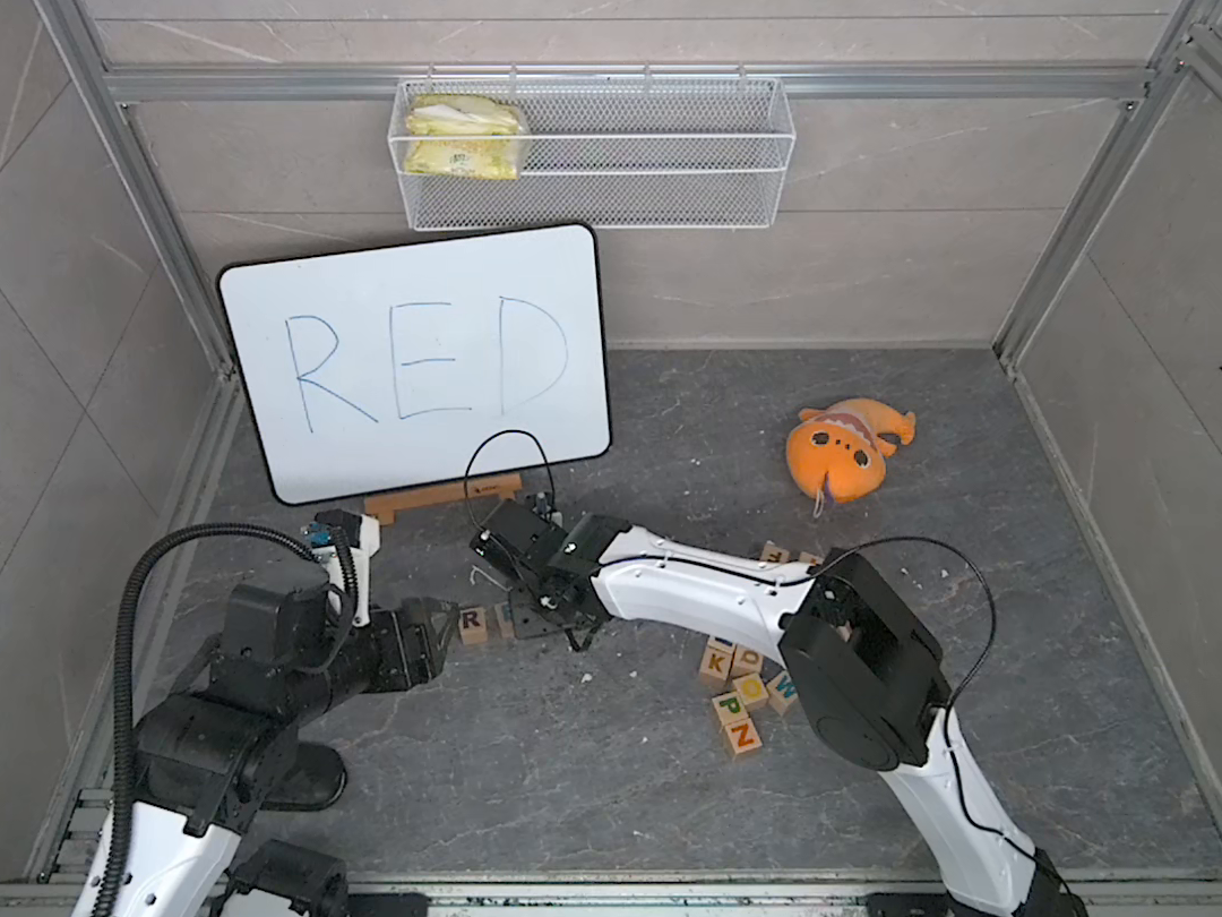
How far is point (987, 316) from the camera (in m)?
1.237
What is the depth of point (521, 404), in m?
0.996
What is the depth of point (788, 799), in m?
0.835
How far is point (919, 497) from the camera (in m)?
1.072
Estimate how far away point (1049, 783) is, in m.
0.840
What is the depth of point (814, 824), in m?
0.820
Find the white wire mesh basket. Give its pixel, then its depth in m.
(723, 165), 0.901 m
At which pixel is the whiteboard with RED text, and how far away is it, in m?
(367, 370), 0.946 m
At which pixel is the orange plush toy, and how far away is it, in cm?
(840, 453), 100.9 cm
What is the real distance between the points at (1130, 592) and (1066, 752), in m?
0.283
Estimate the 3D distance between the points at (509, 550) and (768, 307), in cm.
64.9
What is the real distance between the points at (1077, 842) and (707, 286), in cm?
78.1
